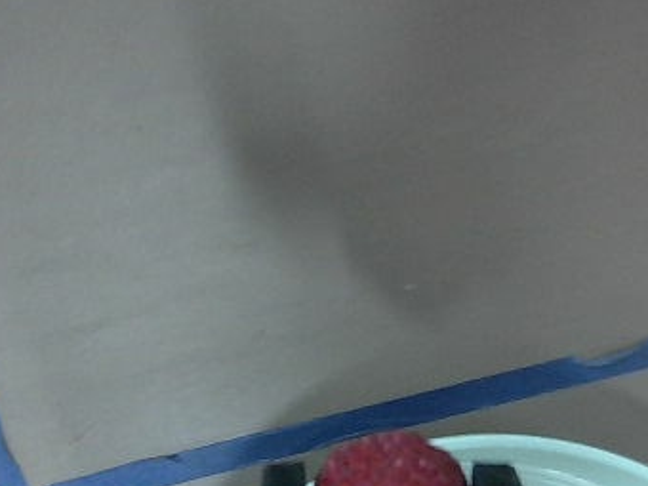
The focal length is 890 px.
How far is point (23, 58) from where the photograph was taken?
243 millimetres

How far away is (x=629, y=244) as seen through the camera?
0.25m

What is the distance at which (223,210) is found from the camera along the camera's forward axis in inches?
9.89

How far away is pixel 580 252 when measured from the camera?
254mm

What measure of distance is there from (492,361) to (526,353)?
0.01 m

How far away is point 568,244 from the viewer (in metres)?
0.25

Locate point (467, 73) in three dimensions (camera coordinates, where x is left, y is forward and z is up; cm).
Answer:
(-3.9, 24.5, 4.6)

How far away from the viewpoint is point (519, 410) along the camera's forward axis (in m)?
0.26

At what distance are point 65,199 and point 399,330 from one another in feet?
0.33

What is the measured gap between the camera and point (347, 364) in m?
0.26

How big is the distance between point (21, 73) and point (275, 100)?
69mm

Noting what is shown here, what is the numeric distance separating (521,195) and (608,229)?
0.090ft

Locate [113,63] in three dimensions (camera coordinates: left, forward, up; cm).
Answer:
(5.7, 24.4, 4.8)

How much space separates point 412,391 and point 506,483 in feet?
0.40

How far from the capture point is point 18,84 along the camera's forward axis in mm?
244

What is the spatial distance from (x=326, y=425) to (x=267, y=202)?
69 millimetres

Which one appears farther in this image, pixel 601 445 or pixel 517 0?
pixel 601 445

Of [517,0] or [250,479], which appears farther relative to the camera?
[250,479]

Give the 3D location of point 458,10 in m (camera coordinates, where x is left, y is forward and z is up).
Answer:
(-0.036, 0.242, 0.062)

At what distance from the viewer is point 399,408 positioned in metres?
0.26
